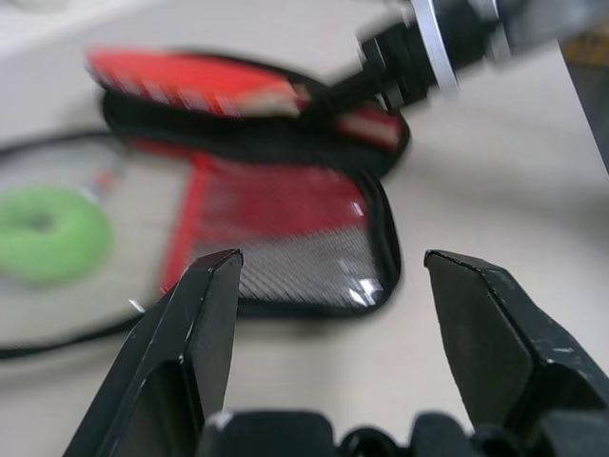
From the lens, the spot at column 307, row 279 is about 7.5 in away.
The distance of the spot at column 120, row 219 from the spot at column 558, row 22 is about 10.5 in.
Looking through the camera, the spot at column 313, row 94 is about 11.3 in away.
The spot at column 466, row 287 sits 3.2 in from the camera.
